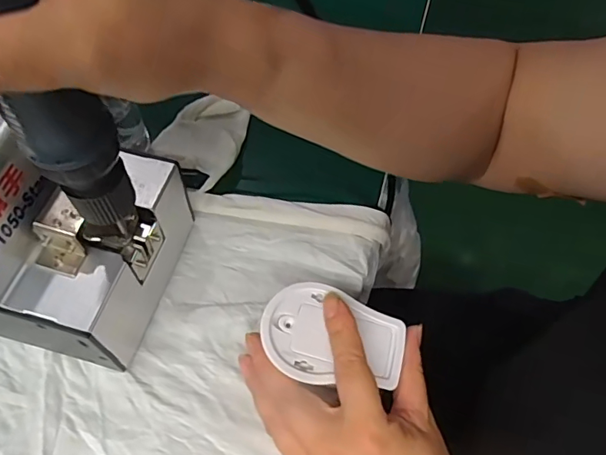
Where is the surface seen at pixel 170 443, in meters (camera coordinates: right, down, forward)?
(-0.085, 0.138, 0.317)

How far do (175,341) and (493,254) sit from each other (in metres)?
0.936

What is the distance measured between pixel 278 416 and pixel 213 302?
0.340ft

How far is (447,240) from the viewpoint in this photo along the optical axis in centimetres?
113.3

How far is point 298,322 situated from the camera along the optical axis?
0.309 m

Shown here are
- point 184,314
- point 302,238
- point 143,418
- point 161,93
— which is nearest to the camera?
point 161,93

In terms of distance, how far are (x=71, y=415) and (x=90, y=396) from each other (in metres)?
0.015

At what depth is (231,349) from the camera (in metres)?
0.348

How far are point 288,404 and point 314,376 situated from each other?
0.071 feet

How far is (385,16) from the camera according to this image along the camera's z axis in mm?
1001

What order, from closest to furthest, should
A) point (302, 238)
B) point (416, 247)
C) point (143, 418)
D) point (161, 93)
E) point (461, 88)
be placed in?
point (161, 93), point (461, 88), point (143, 418), point (302, 238), point (416, 247)

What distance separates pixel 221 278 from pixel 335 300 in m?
0.108

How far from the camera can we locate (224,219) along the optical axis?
15.66 inches

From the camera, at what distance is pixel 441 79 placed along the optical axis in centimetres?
28.7

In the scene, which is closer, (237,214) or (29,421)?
(29,421)

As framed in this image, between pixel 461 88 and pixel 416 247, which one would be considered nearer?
pixel 461 88

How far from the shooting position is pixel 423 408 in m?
0.296

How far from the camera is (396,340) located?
30.9 cm

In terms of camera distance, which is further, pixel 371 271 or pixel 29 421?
pixel 371 271

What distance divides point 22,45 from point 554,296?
47.23 inches

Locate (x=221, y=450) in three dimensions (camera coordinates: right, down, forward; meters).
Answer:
(-0.052, 0.142, 0.315)

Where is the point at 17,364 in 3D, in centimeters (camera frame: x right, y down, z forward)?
(-19.6, 9.4, 33.8)

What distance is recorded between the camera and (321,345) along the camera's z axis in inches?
11.97
